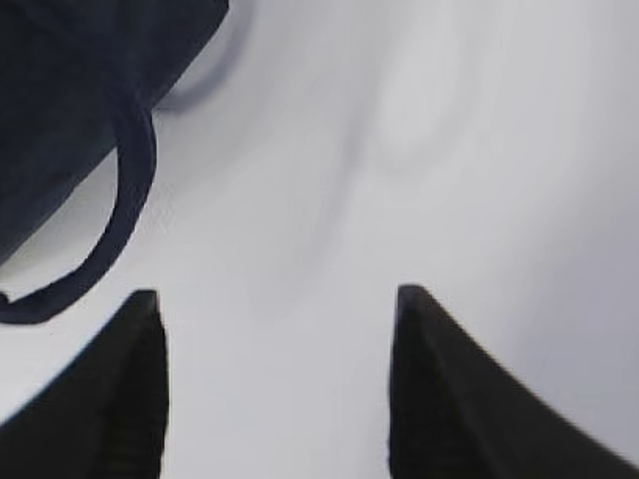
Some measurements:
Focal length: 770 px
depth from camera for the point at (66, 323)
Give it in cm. 43.0 cm
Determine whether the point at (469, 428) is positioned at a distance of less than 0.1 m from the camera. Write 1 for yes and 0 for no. 1
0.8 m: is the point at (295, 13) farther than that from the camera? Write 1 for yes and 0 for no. 0
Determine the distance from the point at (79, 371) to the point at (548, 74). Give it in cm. 36.9 cm
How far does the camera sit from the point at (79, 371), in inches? 3.6 in
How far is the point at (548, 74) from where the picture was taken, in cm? 41.2 cm
